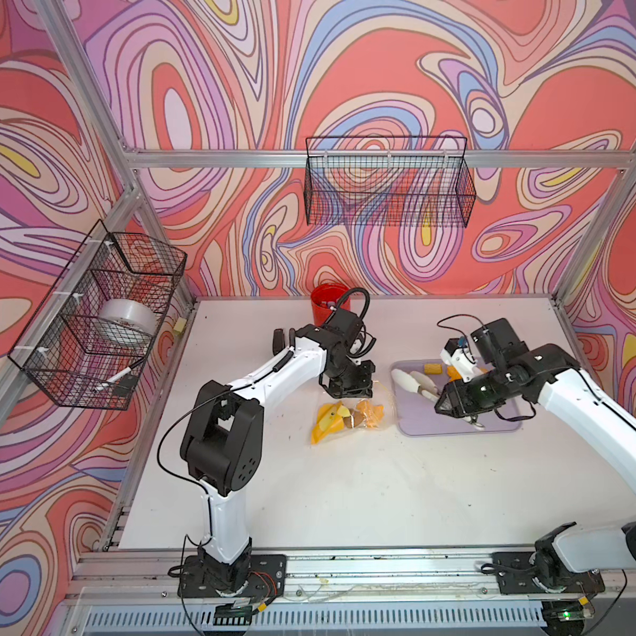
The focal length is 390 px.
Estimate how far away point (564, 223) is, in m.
1.07
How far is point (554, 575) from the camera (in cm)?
66.3
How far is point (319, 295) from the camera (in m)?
1.05
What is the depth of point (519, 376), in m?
0.56
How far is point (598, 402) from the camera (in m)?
0.50
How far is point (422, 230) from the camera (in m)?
1.10
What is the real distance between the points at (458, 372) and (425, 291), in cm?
58.0
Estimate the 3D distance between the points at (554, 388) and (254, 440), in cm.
40.6
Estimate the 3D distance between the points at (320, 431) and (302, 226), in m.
0.56
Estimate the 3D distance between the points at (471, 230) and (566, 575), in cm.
83.2
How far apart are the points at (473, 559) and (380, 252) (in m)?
0.81
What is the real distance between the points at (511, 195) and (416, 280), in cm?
35.8
